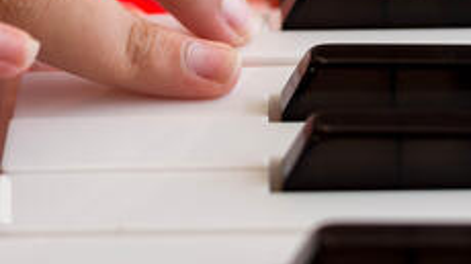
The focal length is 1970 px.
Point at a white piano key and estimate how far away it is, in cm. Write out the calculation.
Position in the image: (144, 127)
Edges: (9, 129), (295, 127)
Size in pixels = sqrt((295 - 9)^2 + (129 - 127)^2) = 286 px
Actual size: about 5.7 cm
Depth = focal length * actual size / size in pixels = 1970 * 5.7 / 286 = 39.3 cm
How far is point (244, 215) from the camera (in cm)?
37.0
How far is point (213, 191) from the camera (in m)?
0.38
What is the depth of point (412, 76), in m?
0.39
